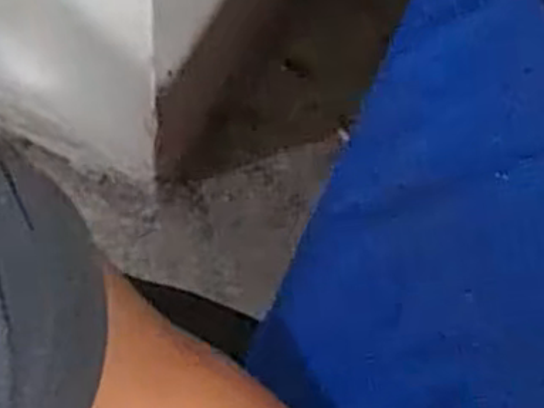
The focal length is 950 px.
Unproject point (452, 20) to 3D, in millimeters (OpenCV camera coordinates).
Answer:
(123, -125, 641)

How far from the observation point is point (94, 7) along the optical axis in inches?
43.48

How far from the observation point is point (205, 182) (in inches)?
55.12

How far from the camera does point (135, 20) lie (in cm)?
110.5

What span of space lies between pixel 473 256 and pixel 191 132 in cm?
91.7

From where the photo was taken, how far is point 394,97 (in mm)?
598

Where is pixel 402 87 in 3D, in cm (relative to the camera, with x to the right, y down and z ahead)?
(8.3, -7.5, 60.4)

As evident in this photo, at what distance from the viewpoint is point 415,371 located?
0.513m

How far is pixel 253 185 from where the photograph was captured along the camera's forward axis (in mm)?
1385

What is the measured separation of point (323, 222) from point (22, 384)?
32.2 centimetres

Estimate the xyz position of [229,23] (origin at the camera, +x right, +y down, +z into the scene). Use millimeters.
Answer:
(-66, -280, 1461)

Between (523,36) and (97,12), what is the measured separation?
0.610 meters

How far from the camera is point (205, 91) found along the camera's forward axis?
1449mm

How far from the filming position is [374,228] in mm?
557

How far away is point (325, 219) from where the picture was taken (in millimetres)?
557

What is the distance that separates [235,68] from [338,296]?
0.993 metres

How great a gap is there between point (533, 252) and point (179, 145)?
910mm

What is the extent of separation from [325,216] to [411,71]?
123mm
